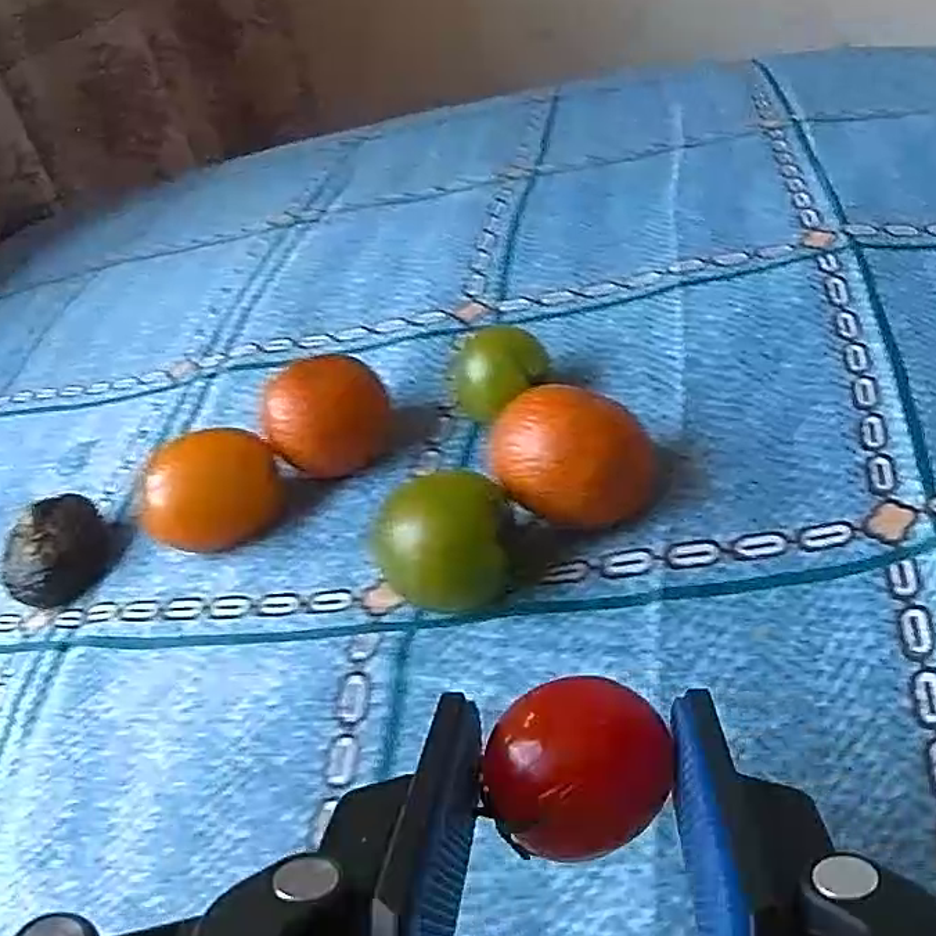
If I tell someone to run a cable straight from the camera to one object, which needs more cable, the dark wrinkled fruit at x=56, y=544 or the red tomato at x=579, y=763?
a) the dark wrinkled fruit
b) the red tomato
a
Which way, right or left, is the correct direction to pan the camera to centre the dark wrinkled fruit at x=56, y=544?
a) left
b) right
a
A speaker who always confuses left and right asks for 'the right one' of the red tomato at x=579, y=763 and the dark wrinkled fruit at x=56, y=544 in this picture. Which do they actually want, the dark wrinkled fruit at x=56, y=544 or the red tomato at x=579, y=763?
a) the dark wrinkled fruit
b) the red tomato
a
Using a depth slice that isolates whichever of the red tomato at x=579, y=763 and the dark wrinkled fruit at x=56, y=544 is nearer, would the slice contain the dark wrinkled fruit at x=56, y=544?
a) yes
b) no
b
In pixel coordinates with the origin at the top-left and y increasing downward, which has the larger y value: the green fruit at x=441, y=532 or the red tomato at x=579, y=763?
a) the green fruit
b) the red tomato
b
